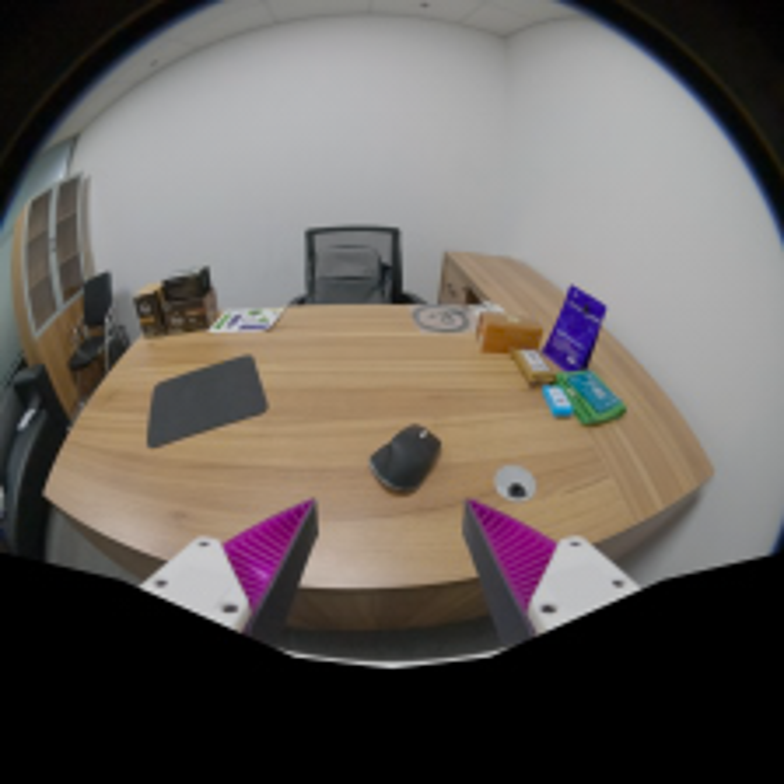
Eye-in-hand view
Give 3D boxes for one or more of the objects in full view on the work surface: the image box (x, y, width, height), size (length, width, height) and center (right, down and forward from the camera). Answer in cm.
1. black computer mouse: [371, 424, 70, 70]; [10.1, 7.2, 4.7]; [2.4, 9.7, 42.3] cm

